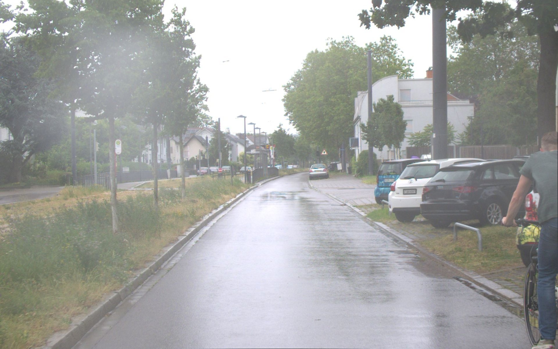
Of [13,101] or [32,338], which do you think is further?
[13,101]

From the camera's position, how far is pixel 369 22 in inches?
833

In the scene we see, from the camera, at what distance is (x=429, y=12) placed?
70.1ft

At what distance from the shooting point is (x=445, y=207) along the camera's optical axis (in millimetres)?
21189

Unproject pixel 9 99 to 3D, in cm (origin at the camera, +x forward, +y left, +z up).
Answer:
(7881, 2121, 562)

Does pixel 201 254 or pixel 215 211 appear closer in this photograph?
pixel 201 254

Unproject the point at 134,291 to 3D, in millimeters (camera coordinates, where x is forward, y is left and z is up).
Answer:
(11251, 1607, -1352)

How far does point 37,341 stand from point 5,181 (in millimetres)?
63162

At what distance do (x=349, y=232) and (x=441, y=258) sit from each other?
6.21 metres

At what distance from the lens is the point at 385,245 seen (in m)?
18.7

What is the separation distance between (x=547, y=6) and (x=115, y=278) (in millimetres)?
7988

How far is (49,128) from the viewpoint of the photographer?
78.6 m

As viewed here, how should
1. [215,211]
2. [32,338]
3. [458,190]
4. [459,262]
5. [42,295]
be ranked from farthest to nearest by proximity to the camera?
[215,211] > [458,190] > [459,262] > [42,295] > [32,338]

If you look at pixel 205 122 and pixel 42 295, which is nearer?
pixel 42 295

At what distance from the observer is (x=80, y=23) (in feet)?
53.3

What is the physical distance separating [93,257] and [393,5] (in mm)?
11465

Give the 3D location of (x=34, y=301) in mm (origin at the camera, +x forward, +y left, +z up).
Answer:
(9120, 2222, -1183)

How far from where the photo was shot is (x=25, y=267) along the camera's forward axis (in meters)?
10.5

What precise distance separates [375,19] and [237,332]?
13.3m

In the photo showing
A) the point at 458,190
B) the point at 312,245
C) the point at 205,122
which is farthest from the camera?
the point at 205,122

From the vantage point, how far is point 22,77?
255 ft

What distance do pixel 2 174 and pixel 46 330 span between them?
7311cm

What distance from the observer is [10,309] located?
8.82 m
